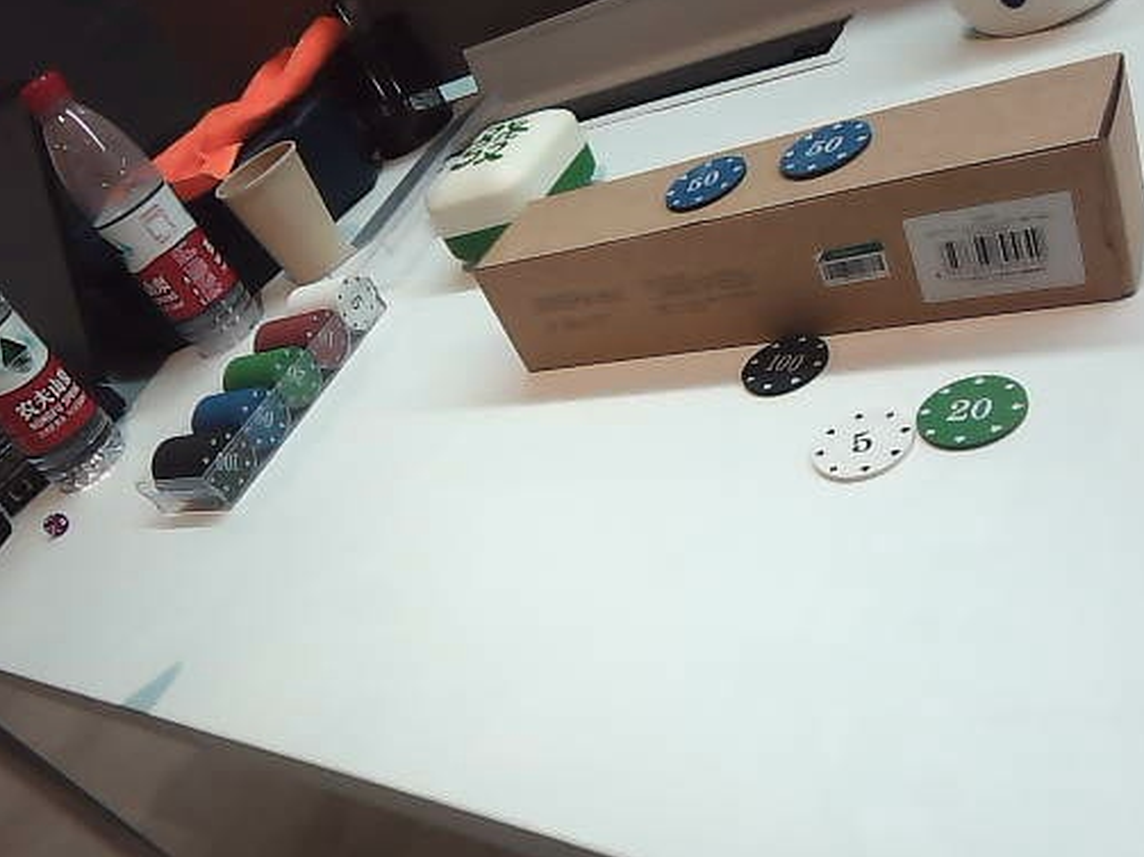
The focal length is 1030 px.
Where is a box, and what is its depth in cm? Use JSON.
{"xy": [822, 217], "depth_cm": 42.5}
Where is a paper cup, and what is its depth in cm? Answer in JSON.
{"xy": [285, 210], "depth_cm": 81.9}
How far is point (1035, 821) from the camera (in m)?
0.272
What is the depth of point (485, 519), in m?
0.493
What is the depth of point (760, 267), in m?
0.455
